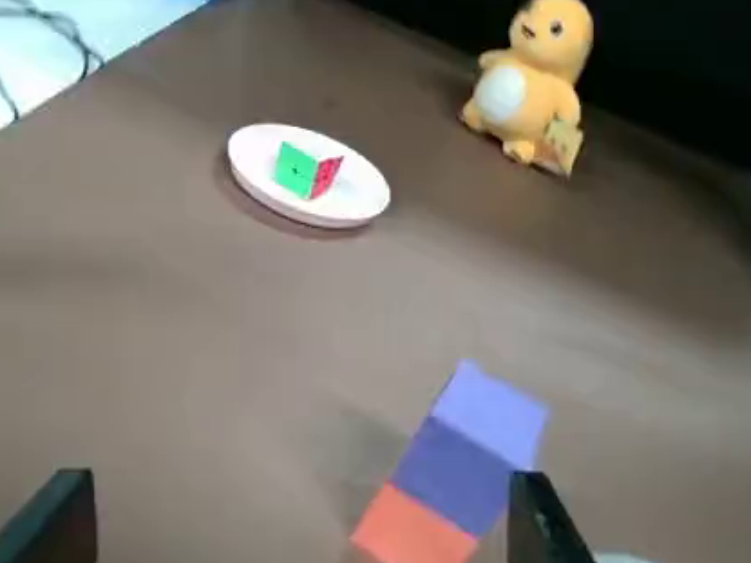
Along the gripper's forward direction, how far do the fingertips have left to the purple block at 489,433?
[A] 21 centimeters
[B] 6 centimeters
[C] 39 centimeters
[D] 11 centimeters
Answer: [A]
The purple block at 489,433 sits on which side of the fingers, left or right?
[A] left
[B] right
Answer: [B]
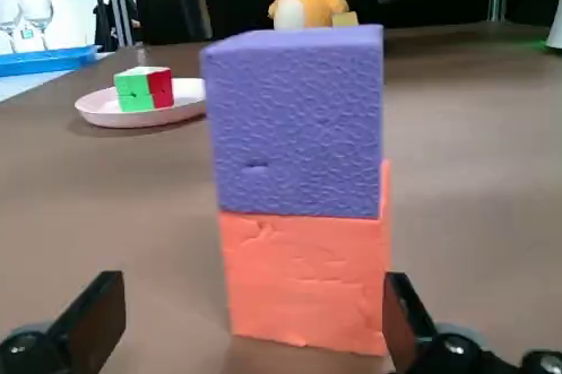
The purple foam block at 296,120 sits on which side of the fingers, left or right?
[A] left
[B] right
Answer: [B]
